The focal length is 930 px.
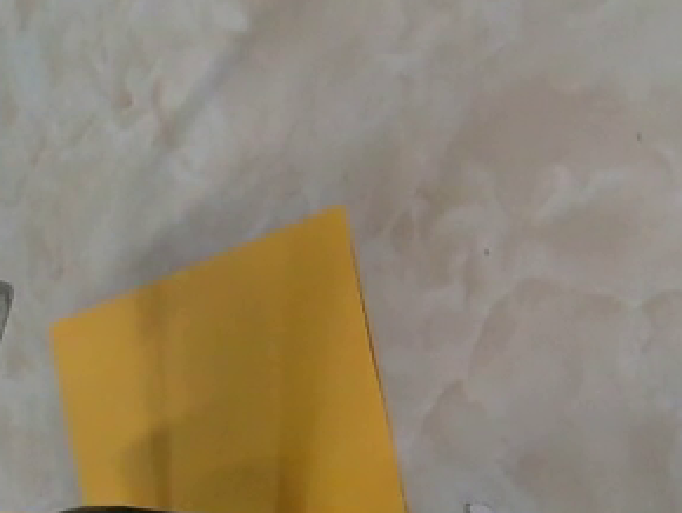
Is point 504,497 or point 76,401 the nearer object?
point 504,497

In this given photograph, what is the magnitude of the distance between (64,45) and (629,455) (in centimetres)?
25.6

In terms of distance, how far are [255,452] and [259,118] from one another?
9.6cm

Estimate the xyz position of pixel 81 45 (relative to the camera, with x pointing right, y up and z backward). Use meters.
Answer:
(-0.087, 0.071, -0.335)

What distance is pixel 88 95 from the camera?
0.334 meters

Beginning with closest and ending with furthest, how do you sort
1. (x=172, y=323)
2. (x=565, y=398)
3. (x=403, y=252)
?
(x=565, y=398) → (x=403, y=252) → (x=172, y=323)

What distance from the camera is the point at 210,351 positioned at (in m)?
0.287

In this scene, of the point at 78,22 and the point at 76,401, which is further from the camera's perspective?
the point at 76,401

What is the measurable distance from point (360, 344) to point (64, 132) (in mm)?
172

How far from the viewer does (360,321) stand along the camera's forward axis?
9.07 inches

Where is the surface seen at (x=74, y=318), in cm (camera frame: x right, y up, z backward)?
(-9.9, -2.4, -36.3)

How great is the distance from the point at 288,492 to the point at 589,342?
0.389 ft

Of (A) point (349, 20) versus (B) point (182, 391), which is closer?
(A) point (349, 20)

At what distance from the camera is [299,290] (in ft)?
0.816

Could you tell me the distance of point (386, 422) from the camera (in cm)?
22.6

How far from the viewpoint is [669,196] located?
15.9cm

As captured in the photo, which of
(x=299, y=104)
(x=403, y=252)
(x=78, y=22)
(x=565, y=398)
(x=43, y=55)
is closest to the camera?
(x=565, y=398)

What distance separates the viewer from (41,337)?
39.0 cm

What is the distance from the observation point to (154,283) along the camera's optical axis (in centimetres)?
31.1

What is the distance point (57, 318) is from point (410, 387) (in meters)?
0.200

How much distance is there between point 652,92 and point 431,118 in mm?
57

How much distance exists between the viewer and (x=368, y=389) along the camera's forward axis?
23.0cm

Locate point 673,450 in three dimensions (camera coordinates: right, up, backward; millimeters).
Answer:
(61, -36, -162)
